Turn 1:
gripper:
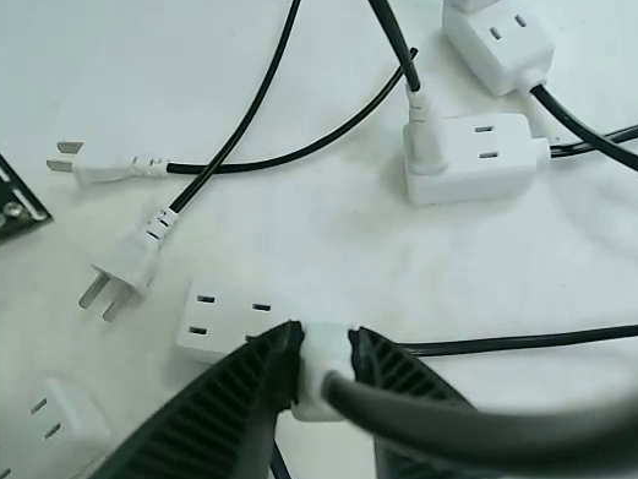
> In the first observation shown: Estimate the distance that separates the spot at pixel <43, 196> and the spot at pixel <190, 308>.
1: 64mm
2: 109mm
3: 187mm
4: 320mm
2
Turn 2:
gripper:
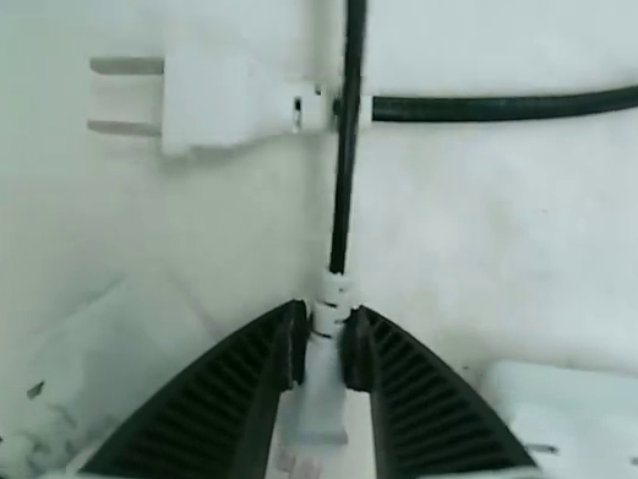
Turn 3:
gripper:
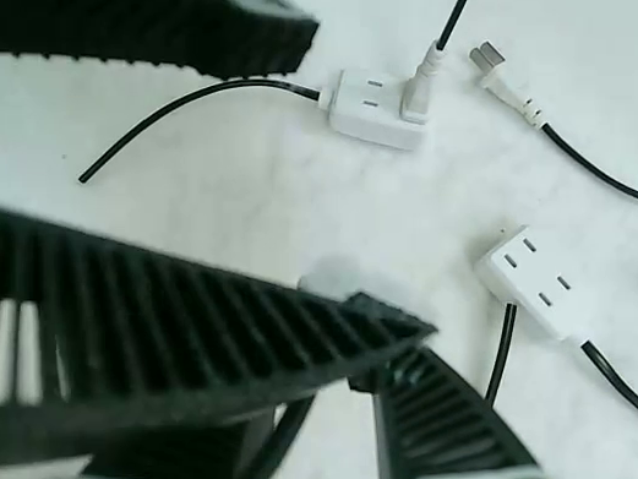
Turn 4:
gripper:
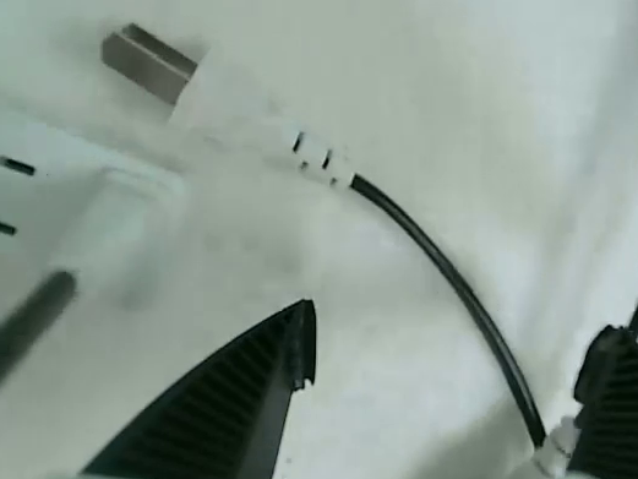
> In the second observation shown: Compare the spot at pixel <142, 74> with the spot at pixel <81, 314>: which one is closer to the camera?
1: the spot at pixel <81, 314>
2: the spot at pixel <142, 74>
2
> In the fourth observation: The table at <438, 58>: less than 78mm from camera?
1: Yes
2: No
2
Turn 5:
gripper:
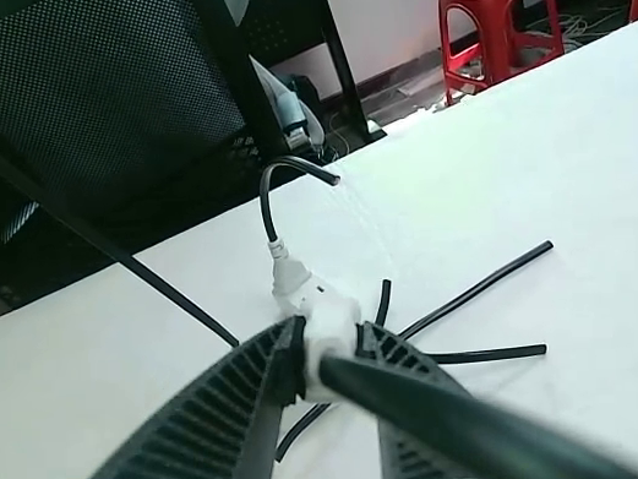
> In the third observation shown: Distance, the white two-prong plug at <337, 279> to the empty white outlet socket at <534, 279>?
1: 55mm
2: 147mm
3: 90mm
3
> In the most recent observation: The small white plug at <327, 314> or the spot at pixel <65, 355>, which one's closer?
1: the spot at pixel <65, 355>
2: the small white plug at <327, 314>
2
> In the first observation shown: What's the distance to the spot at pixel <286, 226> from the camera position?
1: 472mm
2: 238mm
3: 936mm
2
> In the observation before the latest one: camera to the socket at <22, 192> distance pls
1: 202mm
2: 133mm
2
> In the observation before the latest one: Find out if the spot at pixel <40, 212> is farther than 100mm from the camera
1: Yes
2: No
1
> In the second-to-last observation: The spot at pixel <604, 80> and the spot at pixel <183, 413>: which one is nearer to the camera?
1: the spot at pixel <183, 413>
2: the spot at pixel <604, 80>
1
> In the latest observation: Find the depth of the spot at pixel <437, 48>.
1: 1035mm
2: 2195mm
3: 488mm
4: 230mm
2
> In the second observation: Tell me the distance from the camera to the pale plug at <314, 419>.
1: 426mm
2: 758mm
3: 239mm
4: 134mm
4
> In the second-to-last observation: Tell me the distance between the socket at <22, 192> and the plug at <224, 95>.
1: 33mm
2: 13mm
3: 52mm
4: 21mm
3
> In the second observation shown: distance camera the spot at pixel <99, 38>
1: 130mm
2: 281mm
1
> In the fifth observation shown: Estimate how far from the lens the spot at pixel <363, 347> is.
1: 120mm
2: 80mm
1
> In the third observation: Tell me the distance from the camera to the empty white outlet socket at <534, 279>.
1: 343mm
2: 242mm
2
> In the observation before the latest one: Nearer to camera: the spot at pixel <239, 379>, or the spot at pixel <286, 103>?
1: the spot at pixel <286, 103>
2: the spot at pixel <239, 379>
2
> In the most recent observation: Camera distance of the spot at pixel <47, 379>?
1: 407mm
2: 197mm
1
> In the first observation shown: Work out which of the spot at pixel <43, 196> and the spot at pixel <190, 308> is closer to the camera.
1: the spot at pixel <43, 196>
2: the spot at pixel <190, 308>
2
